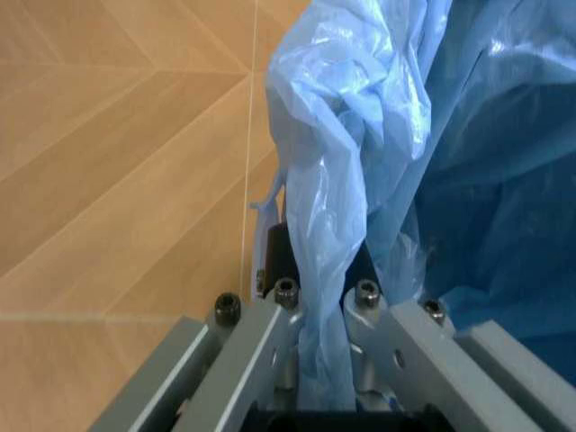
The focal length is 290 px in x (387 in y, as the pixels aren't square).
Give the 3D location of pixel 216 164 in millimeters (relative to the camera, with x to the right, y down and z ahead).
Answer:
(-132, -77, 551)

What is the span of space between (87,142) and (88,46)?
0.218 meters

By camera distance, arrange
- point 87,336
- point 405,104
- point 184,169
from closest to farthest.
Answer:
point 405,104 → point 87,336 → point 184,169

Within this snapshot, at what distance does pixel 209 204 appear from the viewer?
518mm

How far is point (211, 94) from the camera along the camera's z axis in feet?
2.020

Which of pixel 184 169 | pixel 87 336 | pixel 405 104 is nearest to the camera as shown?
pixel 405 104

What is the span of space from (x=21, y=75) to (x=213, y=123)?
0.422 m

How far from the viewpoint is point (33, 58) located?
62.8 cm

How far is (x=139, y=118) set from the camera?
1.907 feet

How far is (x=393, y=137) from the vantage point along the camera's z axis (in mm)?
104

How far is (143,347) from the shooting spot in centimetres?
42.1

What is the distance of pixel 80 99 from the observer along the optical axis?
0.591 m

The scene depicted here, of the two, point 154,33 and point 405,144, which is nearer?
point 405,144

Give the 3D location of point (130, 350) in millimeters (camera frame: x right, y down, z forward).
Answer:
(-226, 143, 418)

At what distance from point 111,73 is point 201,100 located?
0.678 ft

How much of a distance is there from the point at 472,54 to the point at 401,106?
7.1cm

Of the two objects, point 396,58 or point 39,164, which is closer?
point 396,58

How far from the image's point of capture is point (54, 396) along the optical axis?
38.9cm

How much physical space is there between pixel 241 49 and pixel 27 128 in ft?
1.459

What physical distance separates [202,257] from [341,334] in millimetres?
420

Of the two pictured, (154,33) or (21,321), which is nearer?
(21,321)

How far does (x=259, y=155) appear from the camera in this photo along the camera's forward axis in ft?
1.848

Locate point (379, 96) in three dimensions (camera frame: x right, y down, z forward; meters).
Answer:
(0.031, -0.031, 0.098)
